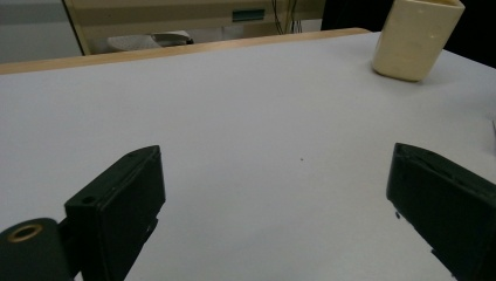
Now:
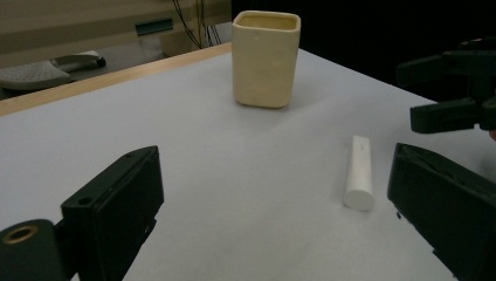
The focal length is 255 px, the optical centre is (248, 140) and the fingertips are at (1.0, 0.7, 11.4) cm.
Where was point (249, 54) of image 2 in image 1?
[407, 26]
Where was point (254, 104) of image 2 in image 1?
[391, 75]
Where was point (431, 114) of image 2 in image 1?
out of view
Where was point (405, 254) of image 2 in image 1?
out of view
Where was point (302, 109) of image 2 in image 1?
[438, 85]
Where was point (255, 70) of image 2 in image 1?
[407, 42]
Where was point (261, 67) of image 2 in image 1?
[414, 39]
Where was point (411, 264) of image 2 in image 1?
out of view
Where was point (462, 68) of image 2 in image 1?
out of view
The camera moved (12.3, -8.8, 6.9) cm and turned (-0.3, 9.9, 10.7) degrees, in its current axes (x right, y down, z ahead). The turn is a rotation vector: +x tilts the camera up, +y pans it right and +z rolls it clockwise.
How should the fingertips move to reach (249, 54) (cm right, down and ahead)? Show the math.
Match in image 1: (407, 26)
Lens distortion: small
Without the rotation = (407, 26) rotated by (0.3, -9.9, -10.7) degrees = (330, 12)
Shift in x = 330 − 249 = 81 px
Pixels from centre = 330 − 248 = 82 px
Depth = (focal length × move right − pixels from centre × move ahead) / shift = (255 × 12.3 − 82 × 6.9) / 81 = (3136.5 − 565.8) / 81 = 2570.7 / 81 = 31.7 cm
Right of the camera = (x − centre x) × depth / focal length = (249 − 248) × 31.7 / 255 = 0.1 cm
Down from the camera = (y − centre y) × depth / focal length = (54 − 140) × 31.7 / 255 = -10.7 cm
From the fingertips = (right, down, depth) − fingertips = (0.1, -10.7, 31.7) − (1.0, 0.7, 11.4) = (-0.9, -11.4, 20.3) cm
Would closing now pinch that exact spot? no
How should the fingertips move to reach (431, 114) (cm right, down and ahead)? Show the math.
Match in image 1: out of view, so can't triangulate
Depth ≈ 19.3 cm
Right of the camera ≈ 14.0 cm
Down from the camera ≈ -2.0 cm
From the fingertips = (right, down, depth) − fingertips = (14.0, -2.0, 19.3) − (1.0, 0.7, 11.4) = (13.0, -2.7, 7.9) cm
Would closing now pinch that exact spot? no
